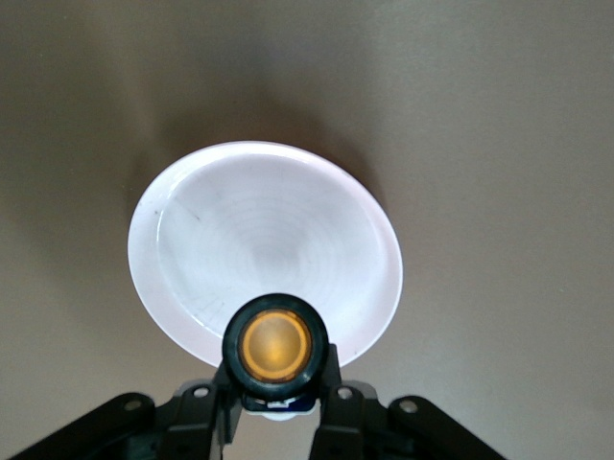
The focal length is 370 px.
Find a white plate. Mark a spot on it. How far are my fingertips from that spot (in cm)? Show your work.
Where the fingertips would meet: at (285, 366), depth ≈ 16.4 cm
White plate: at (244, 220), depth ≈ 24.4 cm
Forward = object depth − fingertip depth = 24.4 − 16.4 = 8.0 cm
Right of the fingertips ≈ -3.2 cm
Down from the fingertips ≈ -6.7 cm
Total distance = √(forward² + right² + down²) = √(8.0² + (-3.2)² + (-6.7)²) = 10.9 cm
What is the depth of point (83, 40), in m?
0.21
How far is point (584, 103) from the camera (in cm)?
20.2
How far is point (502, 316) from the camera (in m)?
0.27
